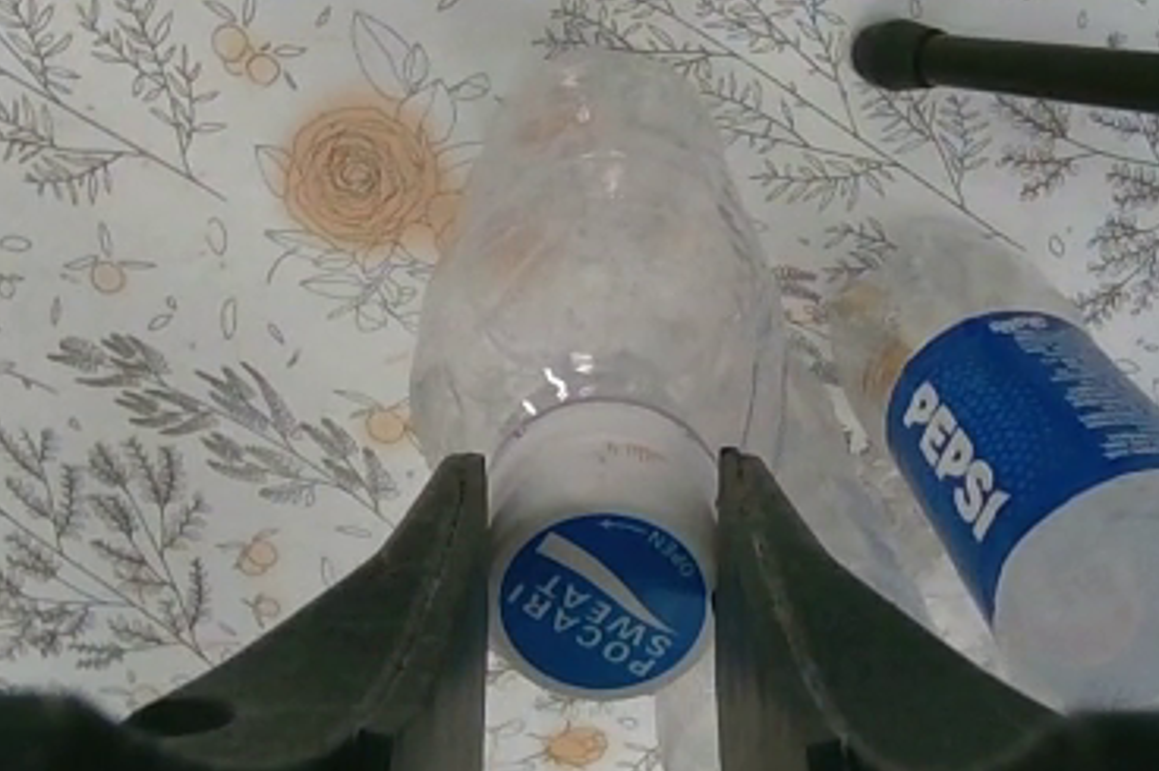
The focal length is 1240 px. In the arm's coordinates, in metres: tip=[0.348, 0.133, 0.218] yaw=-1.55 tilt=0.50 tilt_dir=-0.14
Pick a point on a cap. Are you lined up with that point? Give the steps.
Cap: at (599, 486)
Where the gripper would land: (613, 478)
Error right in the image ≈ -0.002 m
Error up in the image ≈ 0.007 m
Image right, in the arm's axes = (cos(yaw), sin(yaw)) = (cos(-1.55), sin(-1.55)) = (0.021, -1.000)
Image up, in the arm's axes = (-sin(yaw), cos(yaw)) = (1.000, 0.021)
Move = error right × image right + error up × image up = -0.002 × (0.021, -1.000) + 0.007 × (1.000, 0.021) = (0.007, 0.002) m
Goal = tip + move = (0.348, 0.133) + (0.007, 0.002) = (0.355, 0.135) m
Distance to move = √(0.007² + 0.002²) = 0.007 m
Lined up (within 0.02 m)? 0.007 < 0.02, so yes
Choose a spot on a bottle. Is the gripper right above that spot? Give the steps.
Bottle: at (1138, 586)
Where the gripper would land: (613, 478)
Error right in the image ≈ 0.095 m
Error up in the image ≈ -0.051 m
Image right, in the arm's axes = (cos(yaw), sin(yaw)) = (cos(-1.55), sin(-1.55)) = (0.021, -1.000)
Image up, in the arm's axes = (-sin(yaw), cos(yaw)) = (1.000, 0.021)
Move = error right × image right + error up × image up = 0.095 × (0.021, -1.000) + (-0.051) × (1.000, 0.021) = (-0.049, -0.096) m
Goal = tip + move = (0.348, 0.133) + (-0.049, -0.096) = (0.299, 0.037) m
Distance to move = √((-0.049)² + (-0.096)²) = 0.108 m
Lined up (within 0.02 m)? 0.108 ≥ 0.02, so no
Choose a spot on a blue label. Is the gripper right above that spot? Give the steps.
Blue label: at (1018, 416)
Where the gripper would land: (613, 478)
Error right in the image ≈ 0.093 m
Error up in the image ≈ -0.044 m (as if seen from straight overhead; perspective puts the point's pixel above the landing spot)
Image right, in the arm's axes = (cos(yaw), sin(yaw)) = (cos(-1.55), sin(-1.55)) = (0.021, -1.000)
Image up, in the arm's axes = (-sin(yaw), cos(yaw)) = (1.000, 0.021)
Move = error right × image right + error up × image up = 0.093 × (0.021, -1.000) + (-0.044) × (1.000, 0.021) = (-0.042, -0.094) m
Goal = tip + move = (0.348, 0.133) + (-0.042, -0.094) = (0.306, 0.039) m
Distance to move = √((-0.042)² + (-0.094)²) = 0.103 m
Lined up (within 0.02 m)? 0.103 ≥ 0.02, so no
